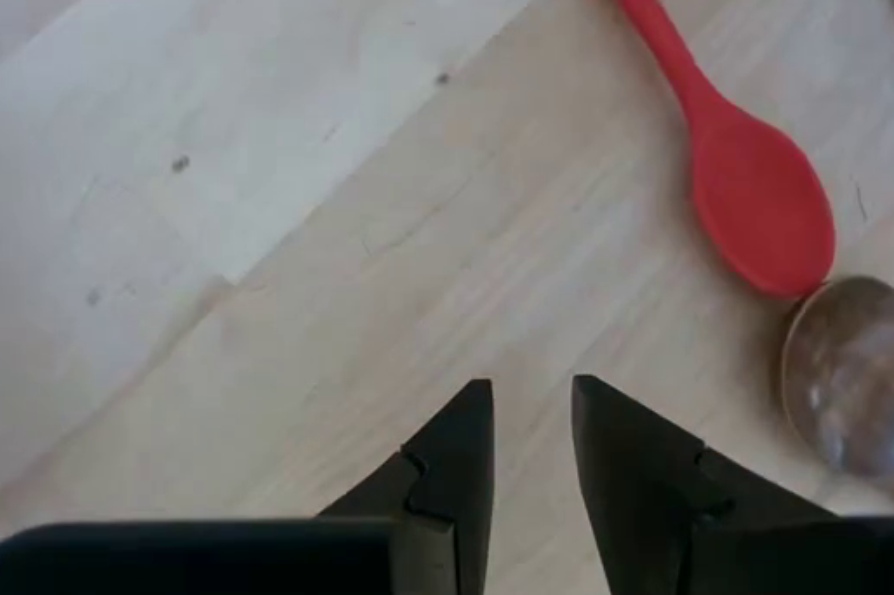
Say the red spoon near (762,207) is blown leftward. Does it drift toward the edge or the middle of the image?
The middle.
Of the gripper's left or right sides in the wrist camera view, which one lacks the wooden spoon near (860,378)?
Left.
